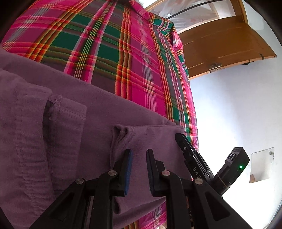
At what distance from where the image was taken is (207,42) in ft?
3.015

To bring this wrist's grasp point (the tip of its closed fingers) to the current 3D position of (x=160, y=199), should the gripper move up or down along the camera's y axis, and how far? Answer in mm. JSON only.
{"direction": "down", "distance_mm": 97}

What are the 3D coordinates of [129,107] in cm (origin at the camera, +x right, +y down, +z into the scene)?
(-1.3, -2.1, 13.2)

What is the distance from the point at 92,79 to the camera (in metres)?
0.119

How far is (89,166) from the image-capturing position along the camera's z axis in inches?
3.64

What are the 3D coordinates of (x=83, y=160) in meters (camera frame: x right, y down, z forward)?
(-0.054, 0.035, 0.089)

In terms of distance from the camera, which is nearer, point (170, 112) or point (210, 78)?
point (170, 112)

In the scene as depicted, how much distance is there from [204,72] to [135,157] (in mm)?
1270

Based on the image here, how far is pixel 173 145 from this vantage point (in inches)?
7.84

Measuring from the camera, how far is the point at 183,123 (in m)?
0.290

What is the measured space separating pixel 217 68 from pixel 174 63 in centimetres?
93.7

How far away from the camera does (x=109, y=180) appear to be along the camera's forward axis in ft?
0.223

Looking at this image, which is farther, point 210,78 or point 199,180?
point 210,78

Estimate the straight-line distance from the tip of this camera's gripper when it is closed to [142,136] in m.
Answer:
0.020

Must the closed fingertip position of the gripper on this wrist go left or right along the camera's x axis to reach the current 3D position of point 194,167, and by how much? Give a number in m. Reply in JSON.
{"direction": "right", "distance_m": 0.084}

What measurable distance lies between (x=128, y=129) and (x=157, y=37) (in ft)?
1.331

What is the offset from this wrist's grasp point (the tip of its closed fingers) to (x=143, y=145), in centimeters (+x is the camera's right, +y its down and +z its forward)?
(0.5, -0.7, 0.7)

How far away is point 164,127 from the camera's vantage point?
183 millimetres

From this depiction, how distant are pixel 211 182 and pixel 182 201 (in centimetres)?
13.6

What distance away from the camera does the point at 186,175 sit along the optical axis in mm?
193

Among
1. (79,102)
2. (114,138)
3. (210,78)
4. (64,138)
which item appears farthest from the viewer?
(210,78)

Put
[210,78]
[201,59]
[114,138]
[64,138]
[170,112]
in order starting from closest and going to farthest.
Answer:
[64,138] < [114,138] < [170,112] < [201,59] < [210,78]

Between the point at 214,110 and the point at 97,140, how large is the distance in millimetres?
1443

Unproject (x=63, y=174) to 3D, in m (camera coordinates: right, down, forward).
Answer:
(-0.061, 0.040, 0.063)

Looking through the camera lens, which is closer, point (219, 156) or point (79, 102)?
point (79, 102)

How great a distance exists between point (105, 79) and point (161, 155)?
0.145 metres

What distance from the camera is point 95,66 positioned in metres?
0.123
